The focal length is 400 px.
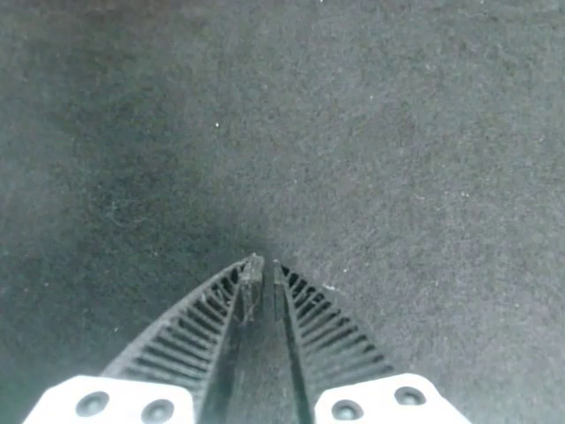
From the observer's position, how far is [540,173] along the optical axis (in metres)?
0.145

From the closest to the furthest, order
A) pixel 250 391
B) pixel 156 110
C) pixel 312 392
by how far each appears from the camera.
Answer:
1. pixel 312 392
2. pixel 250 391
3. pixel 156 110

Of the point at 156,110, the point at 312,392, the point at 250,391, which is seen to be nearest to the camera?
the point at 312,392

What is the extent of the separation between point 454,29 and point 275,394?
0.483 feet

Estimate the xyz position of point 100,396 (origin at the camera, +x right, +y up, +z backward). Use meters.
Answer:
(-0.036, -0.035, -0.076)

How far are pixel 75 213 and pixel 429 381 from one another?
135 mm

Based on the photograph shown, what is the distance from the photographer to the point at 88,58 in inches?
6.07

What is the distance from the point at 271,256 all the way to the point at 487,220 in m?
0.078

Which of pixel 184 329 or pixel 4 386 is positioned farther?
pixel 4 386

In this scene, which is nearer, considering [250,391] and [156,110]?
[250,391]

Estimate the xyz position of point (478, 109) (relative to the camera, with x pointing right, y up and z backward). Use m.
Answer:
(0.069, 0.038, -0.149)

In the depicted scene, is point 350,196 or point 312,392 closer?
point 312,392

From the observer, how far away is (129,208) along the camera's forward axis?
0.143 m

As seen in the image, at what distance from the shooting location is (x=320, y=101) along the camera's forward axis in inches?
5.90

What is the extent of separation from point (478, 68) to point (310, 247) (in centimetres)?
9.3

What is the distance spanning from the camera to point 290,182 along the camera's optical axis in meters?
0.146

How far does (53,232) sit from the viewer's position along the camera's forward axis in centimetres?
14.0

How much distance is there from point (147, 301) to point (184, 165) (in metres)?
0.050

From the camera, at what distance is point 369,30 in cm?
15.4

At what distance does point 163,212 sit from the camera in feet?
0.473

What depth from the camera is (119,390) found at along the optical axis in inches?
2.97

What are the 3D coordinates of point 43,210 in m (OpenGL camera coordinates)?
(-0.088, 0.001, -0.142)

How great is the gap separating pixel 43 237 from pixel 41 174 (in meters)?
0.024
